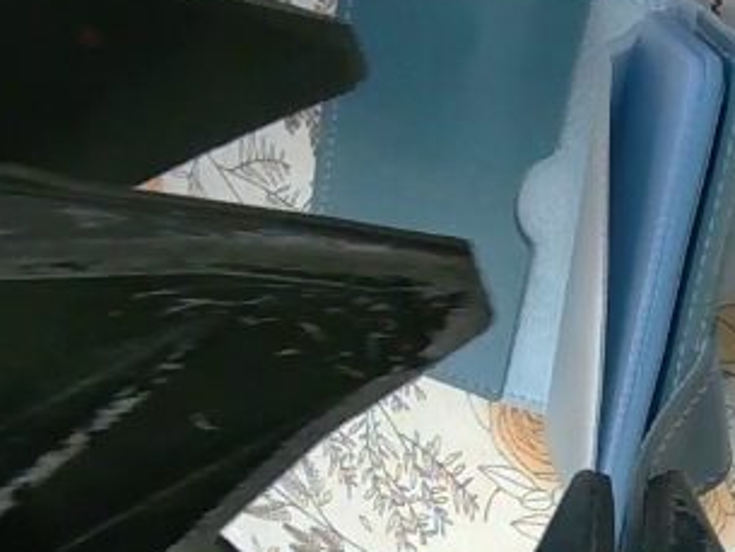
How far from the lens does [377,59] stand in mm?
249

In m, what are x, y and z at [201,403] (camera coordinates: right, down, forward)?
(-0.021, 0.017, 0.144)

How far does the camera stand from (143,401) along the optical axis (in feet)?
0.464

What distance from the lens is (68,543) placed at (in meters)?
0.148

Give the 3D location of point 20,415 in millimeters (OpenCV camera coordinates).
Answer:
(-40, 17, 139)

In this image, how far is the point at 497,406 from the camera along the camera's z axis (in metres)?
0.270

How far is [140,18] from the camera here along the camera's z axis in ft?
0.659

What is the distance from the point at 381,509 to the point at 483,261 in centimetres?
9.7

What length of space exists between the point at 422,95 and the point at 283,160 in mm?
81

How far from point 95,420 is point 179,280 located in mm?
20

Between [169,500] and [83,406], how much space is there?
19 millimetres

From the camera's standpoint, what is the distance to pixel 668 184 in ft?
0.485

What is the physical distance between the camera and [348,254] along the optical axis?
0.454 feet

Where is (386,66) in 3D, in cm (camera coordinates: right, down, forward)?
(0.6, -4.7, 24.8)

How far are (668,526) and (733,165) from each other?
0.203ft

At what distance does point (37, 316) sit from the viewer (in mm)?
133

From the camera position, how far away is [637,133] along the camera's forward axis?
0.161m
